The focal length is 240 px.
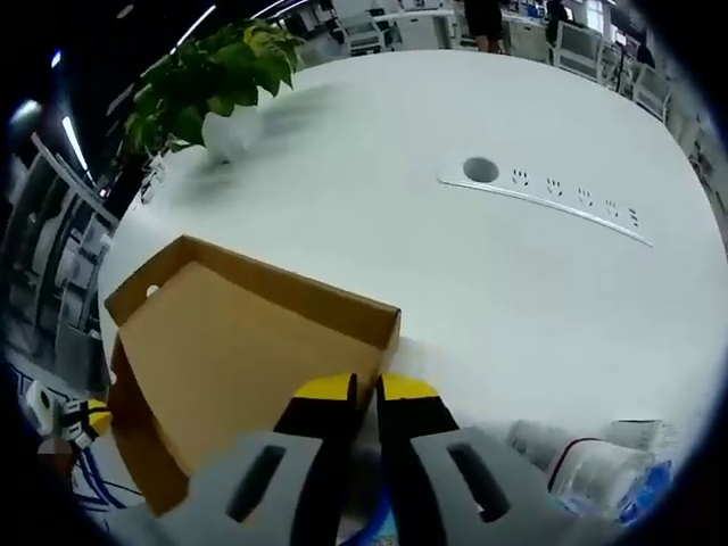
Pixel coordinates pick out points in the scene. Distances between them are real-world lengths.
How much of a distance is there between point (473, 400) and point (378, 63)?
0.74m

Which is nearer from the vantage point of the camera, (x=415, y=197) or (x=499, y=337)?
(x=499, y=337)

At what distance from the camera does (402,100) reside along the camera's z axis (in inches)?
12.96

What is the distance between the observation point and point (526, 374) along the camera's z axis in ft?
0.43

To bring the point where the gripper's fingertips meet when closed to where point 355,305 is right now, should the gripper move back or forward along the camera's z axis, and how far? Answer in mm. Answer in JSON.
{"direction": "forward", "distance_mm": 23}

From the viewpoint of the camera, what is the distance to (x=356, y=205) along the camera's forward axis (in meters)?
0.24

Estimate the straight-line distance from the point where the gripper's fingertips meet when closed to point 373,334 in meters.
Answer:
0.03

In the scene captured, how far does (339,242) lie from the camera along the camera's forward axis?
230 millimetres

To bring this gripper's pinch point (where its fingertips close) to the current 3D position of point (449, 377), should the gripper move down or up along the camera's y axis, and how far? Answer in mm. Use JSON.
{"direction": "down", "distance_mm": 22}

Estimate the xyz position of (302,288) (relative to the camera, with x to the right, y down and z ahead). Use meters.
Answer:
(-0.046, 0.014, 0.169)

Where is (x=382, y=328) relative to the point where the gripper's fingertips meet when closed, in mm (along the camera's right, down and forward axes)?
(0, -17, 23)

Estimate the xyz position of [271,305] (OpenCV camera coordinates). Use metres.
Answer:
(-0.084, 0.033, 0.202)

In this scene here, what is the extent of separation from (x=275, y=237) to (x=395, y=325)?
186mm

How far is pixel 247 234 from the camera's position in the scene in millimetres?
280

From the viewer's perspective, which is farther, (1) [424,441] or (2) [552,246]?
(2) [552,246]

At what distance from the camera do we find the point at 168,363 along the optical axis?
172 millimetres

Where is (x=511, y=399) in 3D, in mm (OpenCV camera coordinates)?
(104, 94, 129)

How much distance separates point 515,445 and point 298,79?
98.0 centimetres

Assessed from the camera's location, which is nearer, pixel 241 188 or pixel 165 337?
pixel 165 337

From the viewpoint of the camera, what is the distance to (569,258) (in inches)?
6.08

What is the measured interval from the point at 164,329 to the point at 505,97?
23.53 inches

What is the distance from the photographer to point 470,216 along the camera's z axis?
0.20 m

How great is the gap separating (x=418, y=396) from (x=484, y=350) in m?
0.09

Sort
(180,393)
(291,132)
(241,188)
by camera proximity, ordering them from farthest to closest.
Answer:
(291,132)
(241,188)
(180,393)

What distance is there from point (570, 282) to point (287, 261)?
0.27m

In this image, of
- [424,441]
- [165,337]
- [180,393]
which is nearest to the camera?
[424,441]

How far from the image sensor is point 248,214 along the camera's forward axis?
0.30 meters
